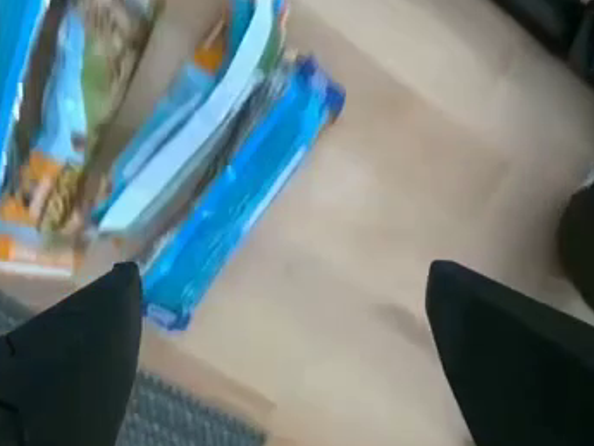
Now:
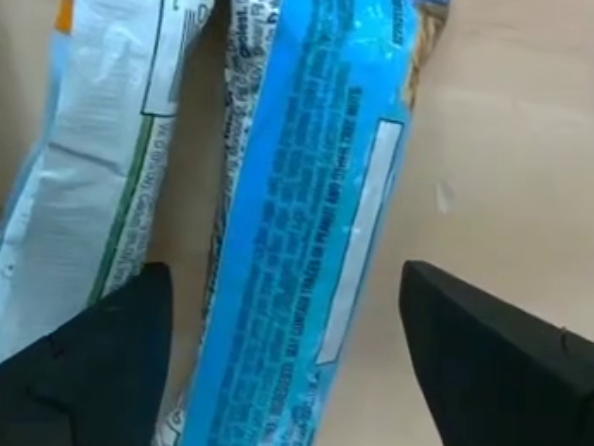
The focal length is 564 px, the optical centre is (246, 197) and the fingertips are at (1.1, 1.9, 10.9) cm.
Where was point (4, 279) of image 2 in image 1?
[142, 153]
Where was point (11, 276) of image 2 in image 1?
[148, 157]
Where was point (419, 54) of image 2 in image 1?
[323, 126]
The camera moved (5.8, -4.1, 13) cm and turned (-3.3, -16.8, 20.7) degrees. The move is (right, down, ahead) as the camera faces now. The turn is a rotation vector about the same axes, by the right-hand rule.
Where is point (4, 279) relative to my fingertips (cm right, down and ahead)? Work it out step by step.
Same point in image 1: (142, 153)
Lens distortion: small
Without the rotation = (142, 153) rotated by (3.3, 16.8, -20.7) degrees = (291, 131)
Shift in x = 291 − 4 = 287 px
Pixels from centre = 291 − 246 = 45 px
Depth = (focal length × move right − pixels from centre × move ahead) / shift = (564 × 5.8 − 45 × 13) / 287 = (3271.2 − 585) / 287 = 2686.2 / 287 = 9.4 cm
Right of the camera = (x − centre x) × depth / focal length = (4 − 246) × 9.4 / 564 = -4.0 cm
Down from the camera = (y − centre y) × depth / focal length = (279 − 197) × 9.4 / 564 = 1.4 cm
From the fingertips = (right, down, depth) − fingertips = (-4.0, 1.4, 9.4) − (1.1, 1.9, 10.9) = (-5.1, -0.5, -1.5) cm
Would closing now pinch that exact spot? no
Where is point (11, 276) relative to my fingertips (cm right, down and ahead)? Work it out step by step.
Same point in image 1: (148, 157)
Lens distortion: small
Without the rotation = (148, 157) rotated by (3.3, 16.8, -20.7) degrees = (297, 133)
Shift in x = 297 − 11 = 286 px
Pixels from centre = 297 − 246 = 51 px
Depth = (focal length × move right − pixels from centre × move ahead) / shift = (564 × 5.8 − 51 × 13) / 286 = (3271.2 − 663) / 286 = 2608.2 / 286 = 9.1 cm
Right of the camera = (x − centre x) × depth / focal length = (11 − 246) × 9.1 / 564 = -3.8 cm
Down from the camera = (y − centre y) × depth / focal length = (276 − 197) × 9.1 / 564 = 1.3 cm
From the fingertips = (right, down, depth) − fingertips = (-3.8, 1.3, 9.1) − (1.1, 1.9, 10.9) = (-4.9, -0.6, -1.8) cm
Would closing now pinch that exact spot? maybe
